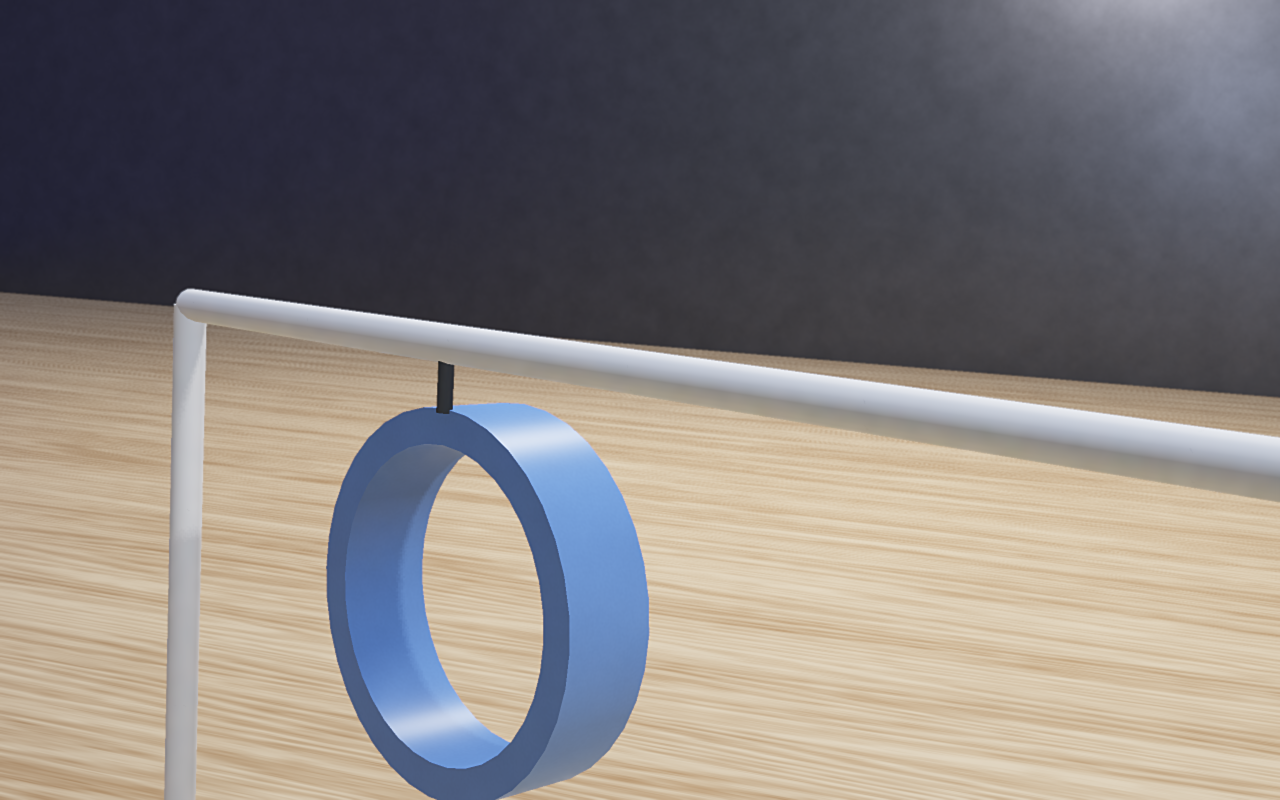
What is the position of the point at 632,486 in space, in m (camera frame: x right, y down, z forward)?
(-0.007, 0.086, 1.499)

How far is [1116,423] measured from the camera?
0.225m

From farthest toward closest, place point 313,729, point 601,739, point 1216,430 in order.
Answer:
point 313,729 > point 601,739 > point 1216,430

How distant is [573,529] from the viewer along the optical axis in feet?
1.067

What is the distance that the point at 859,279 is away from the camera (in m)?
3.155

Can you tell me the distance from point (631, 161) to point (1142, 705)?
8.387ft

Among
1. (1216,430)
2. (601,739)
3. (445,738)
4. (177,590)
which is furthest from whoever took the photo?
(177,590)

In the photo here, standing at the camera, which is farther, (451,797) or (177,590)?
(177,590)

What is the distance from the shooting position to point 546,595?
1.060 ft

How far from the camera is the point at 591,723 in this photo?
332 mm

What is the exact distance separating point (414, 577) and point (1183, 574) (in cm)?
97.8

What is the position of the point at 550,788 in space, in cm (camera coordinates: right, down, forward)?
(-4.1, 17.7, 68.5)

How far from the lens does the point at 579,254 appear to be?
3361 millimetres

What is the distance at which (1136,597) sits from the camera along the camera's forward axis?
1134 mm

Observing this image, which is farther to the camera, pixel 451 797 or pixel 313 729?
pixel 313 729

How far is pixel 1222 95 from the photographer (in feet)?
9.477

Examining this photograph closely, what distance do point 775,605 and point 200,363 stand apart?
2.214 ft

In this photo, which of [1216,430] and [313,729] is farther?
[313,729]

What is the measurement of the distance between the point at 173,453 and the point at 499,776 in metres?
0.155

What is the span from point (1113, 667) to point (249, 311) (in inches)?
27.49

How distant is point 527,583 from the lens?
1.071 m

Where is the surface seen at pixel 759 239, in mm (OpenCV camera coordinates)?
(257, -345, 3220)

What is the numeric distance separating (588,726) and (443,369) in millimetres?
87
